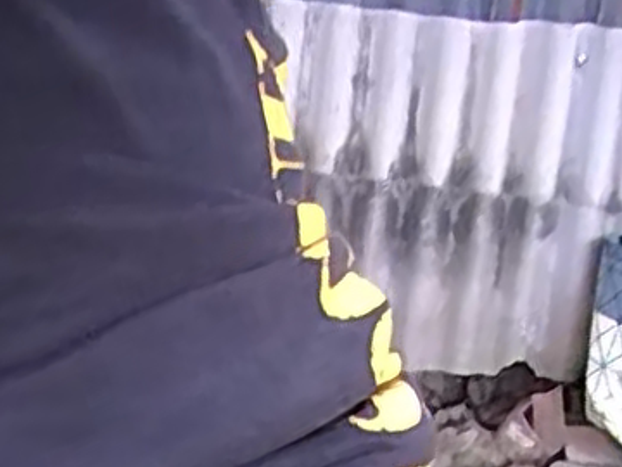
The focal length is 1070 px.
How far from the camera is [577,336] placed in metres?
1.41

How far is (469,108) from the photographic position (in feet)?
4.57

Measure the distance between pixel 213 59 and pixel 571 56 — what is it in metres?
1.23

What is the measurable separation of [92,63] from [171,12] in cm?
1.6

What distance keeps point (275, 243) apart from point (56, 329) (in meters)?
0.04

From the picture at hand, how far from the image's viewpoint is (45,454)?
14.6cm

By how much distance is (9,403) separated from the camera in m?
0.15

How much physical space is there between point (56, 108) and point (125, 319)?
0.03m

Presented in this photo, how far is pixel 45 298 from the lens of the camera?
0.483 ft

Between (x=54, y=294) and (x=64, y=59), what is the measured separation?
0.03m

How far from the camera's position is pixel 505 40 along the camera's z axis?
1.34 metres

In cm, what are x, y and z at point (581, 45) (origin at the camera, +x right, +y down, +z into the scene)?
(33.5, -23.2, 132.6)

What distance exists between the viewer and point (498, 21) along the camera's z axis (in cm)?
132.5

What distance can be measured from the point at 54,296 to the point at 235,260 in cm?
2.8

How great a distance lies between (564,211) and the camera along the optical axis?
1440 millimetres

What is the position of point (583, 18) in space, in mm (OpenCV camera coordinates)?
(332, -262, 1304)

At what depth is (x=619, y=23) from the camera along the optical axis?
4.247ft

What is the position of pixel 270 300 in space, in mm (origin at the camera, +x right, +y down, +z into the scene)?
(-6, 10, 163)
